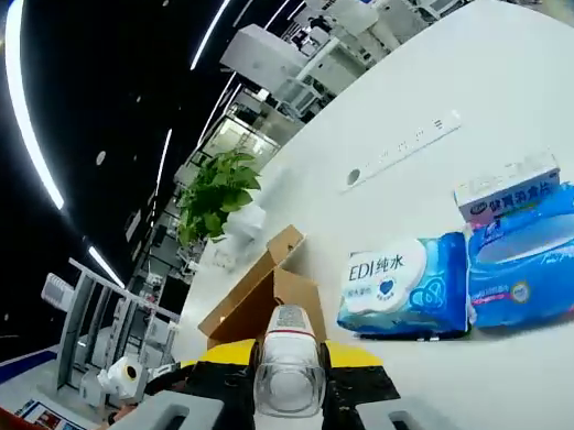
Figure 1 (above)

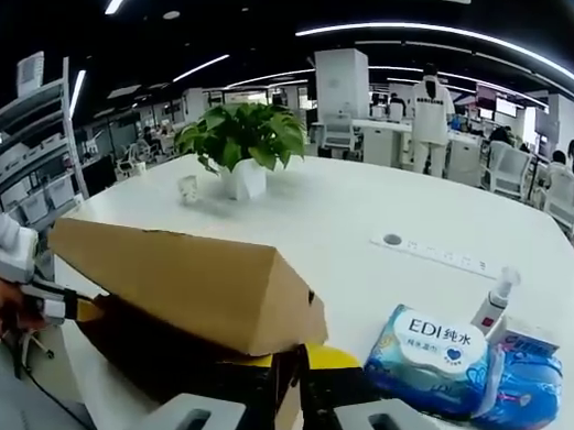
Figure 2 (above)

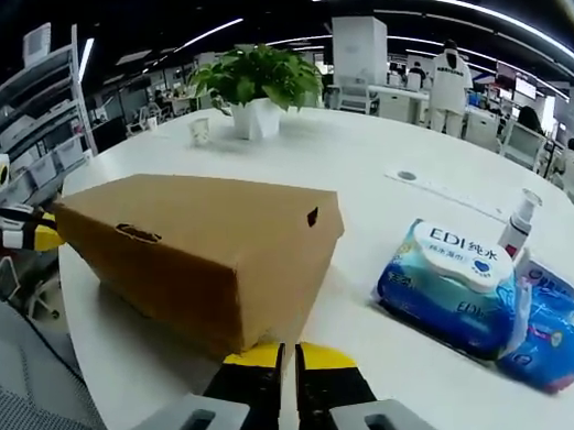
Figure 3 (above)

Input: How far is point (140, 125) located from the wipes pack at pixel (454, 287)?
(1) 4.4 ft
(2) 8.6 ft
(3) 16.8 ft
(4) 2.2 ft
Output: 3
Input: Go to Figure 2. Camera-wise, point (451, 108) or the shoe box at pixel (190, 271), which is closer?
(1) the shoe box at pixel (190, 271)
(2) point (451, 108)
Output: 1
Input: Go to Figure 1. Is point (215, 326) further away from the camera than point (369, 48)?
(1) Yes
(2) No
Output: 2
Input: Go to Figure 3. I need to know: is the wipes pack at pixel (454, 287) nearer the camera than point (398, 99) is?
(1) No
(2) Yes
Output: 2
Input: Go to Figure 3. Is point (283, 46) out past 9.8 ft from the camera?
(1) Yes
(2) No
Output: 1
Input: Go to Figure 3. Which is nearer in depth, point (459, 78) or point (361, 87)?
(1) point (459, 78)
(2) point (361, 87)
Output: 1
